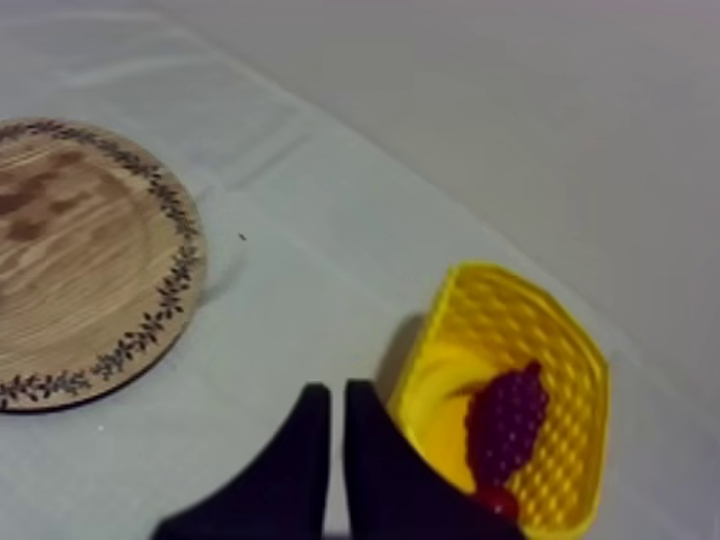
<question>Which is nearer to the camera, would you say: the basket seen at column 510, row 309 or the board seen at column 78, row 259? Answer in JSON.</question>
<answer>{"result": "board"}</answer>
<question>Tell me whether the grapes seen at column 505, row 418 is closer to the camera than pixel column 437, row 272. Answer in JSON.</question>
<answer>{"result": true}</answer>
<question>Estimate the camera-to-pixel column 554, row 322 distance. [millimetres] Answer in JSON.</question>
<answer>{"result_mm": 476}</answer>
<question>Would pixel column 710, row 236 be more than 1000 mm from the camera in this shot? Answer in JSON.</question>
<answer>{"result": false}</answer>
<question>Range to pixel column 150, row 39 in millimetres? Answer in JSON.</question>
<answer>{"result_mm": 629}</answer>
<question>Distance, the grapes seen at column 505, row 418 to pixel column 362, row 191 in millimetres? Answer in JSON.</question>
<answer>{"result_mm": 293}</answer>
